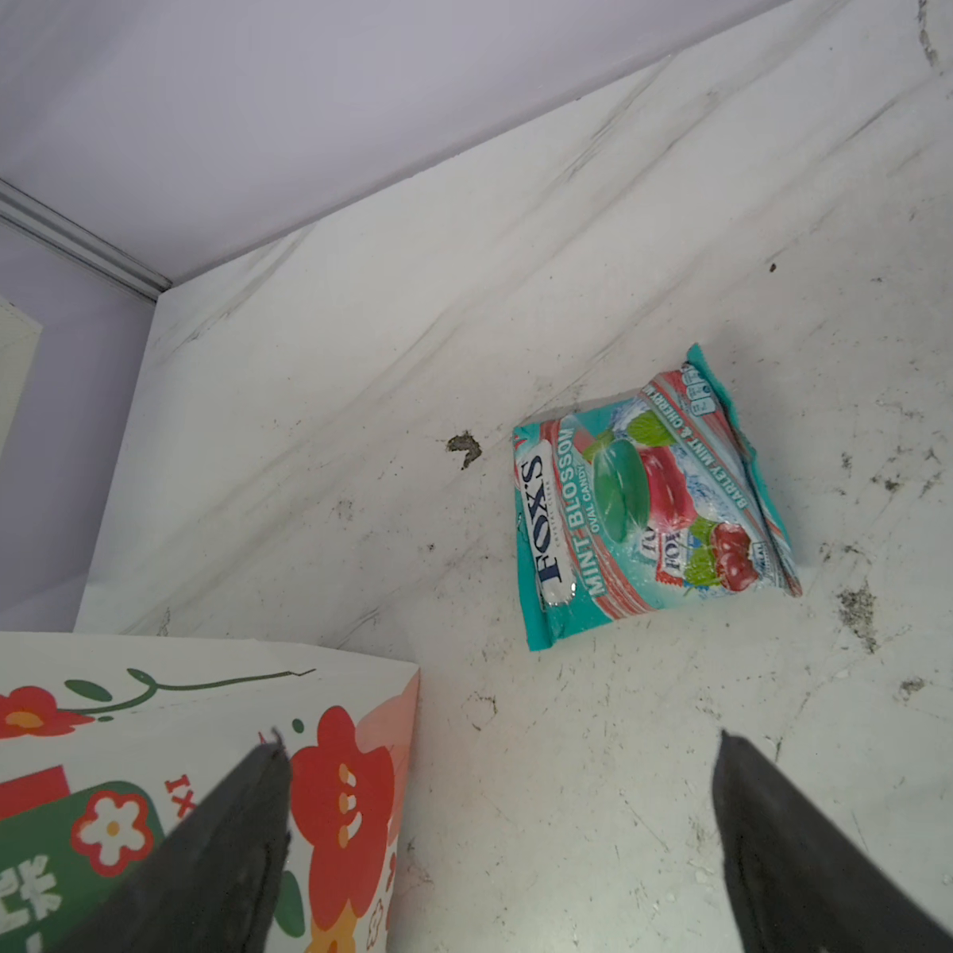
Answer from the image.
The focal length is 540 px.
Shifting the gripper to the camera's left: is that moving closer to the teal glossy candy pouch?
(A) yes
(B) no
B
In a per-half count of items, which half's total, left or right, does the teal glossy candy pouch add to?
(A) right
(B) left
A
